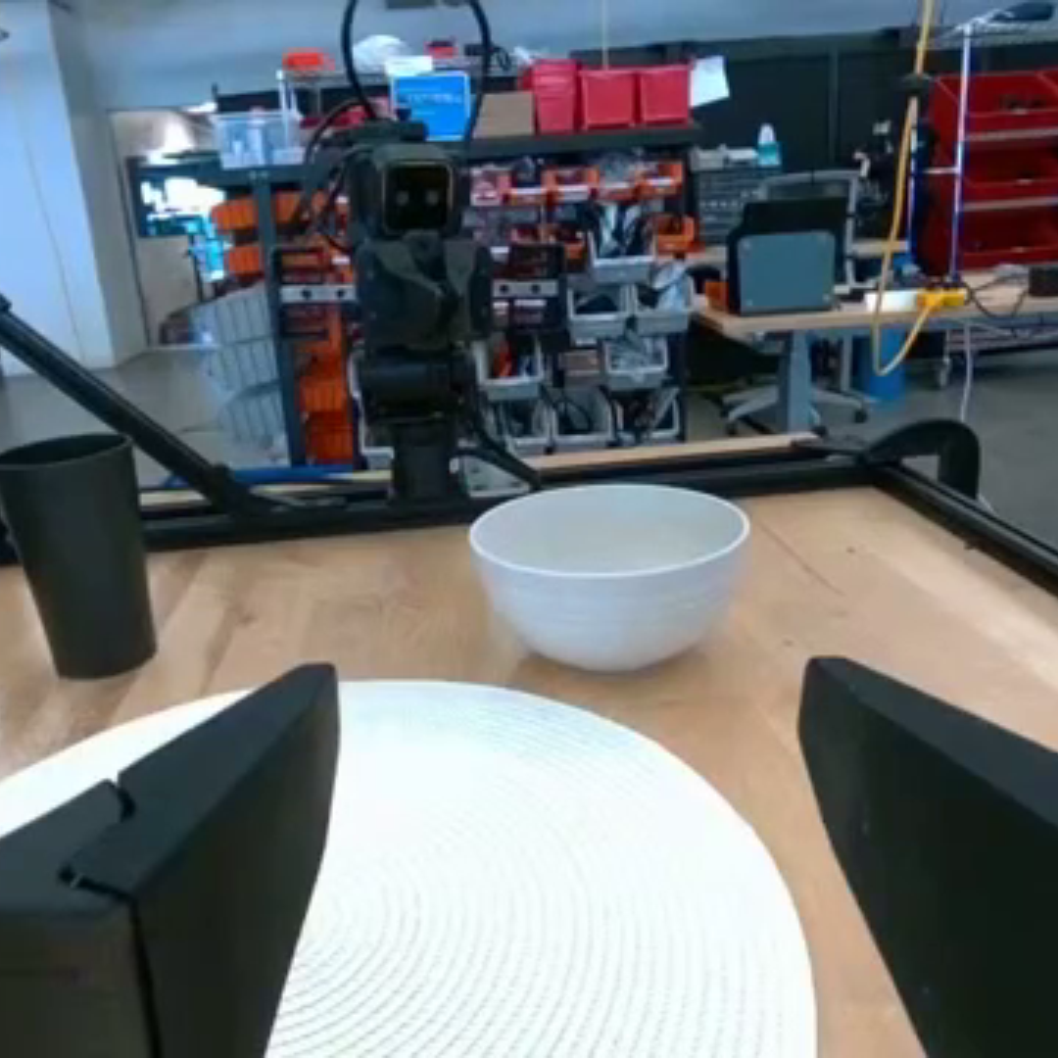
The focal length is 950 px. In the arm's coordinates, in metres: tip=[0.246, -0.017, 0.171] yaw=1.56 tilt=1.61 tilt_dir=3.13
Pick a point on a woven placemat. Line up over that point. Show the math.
Woven placemat: at (551, 915)
Spot straight below the gripper: below the image
Offset right in the image: about 0.000 m
Offset up in the image: about 0.178 m
Image right, in the arm's axes = (cos(yaw), sin(yaw)) = (cos(1.56), sin(1.56)) = (0.011, 1.000)
Image up, in the arm's axes = (-sin(yaw), cos(yaw)) = (-1.000, 0.011)
Move = offset right * image right + offset up * image up = 0.000 * (0.011, 1.000) + 0.178 * (-1.000, 0.011) = (-0.178, 0.002) m
New position = tip + move = (0.246, -0.017) + (-0.178, 0.002) = (0.068, -0.015) m
Length of the move = sqrt((-0.178)^2 + 0.002^2) = 0.178 m
Lined up to begin with (within 0.02 m)? 0.178 >= 0.02, so no
